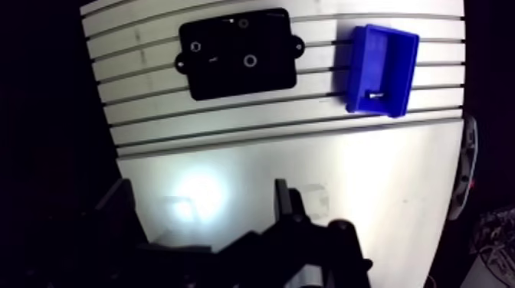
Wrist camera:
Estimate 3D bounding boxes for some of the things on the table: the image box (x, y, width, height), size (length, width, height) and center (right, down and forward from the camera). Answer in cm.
blue plastic bin: [345, 25, 74, 92]; [16.5, 11.4, 7.2]; [22.1, -13.4, 49.0] cm

